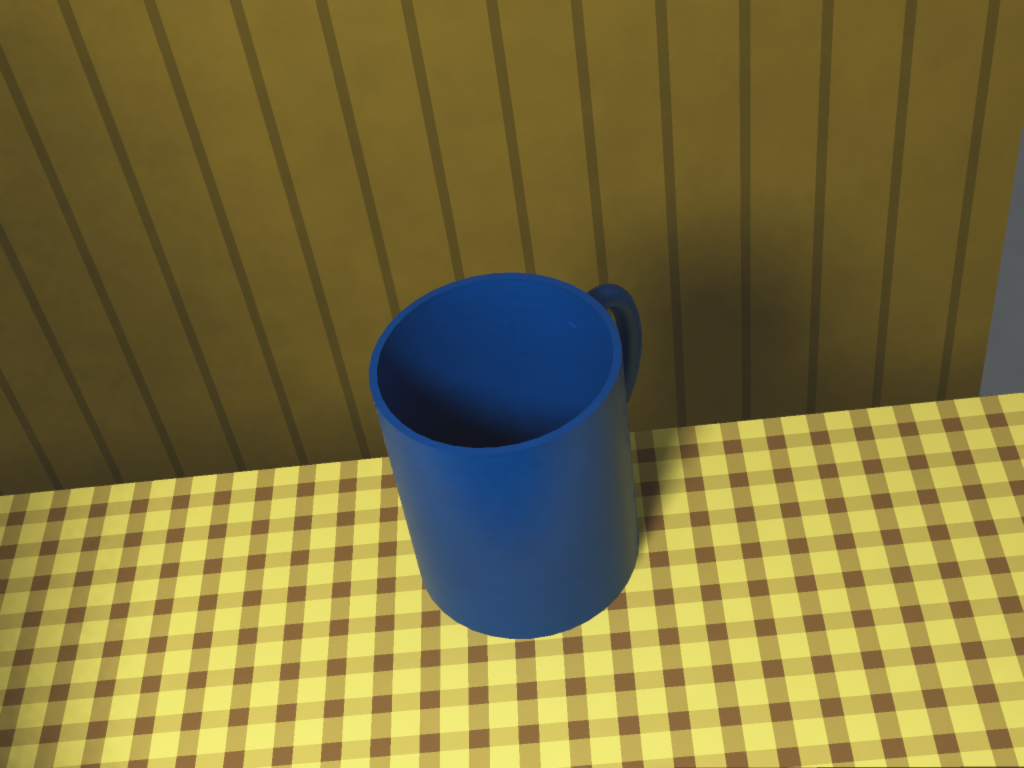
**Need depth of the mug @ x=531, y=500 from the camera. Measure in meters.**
0.515 m.

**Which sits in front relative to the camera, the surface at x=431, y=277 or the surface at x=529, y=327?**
The surface at x=529, y=327.

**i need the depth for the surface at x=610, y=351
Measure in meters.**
0.539 m.

